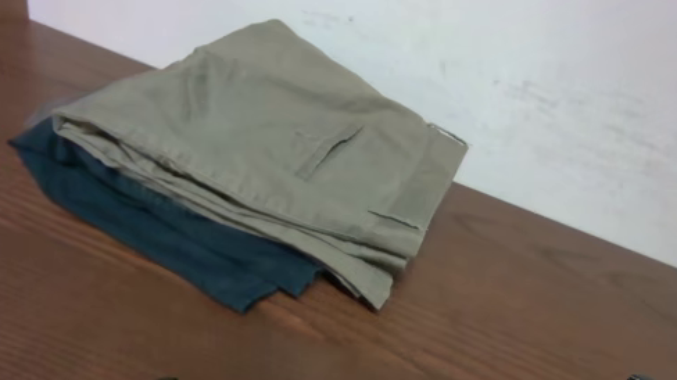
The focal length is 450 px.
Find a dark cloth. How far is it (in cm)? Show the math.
Position in the image: (232, 262)
Edge pixels: (9, 143), (294, 296)
Span in pixels = sqrt((294 - 9)^2 + (296 - 143)^2) = 323 px
True span: about 22.4 cm
Depth = focal length * true span / span in pixels = 450 * 22.4 / 323 = 31.2 cm
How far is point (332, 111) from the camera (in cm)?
43.7
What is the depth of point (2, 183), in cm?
32.1
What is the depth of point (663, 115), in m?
0.522
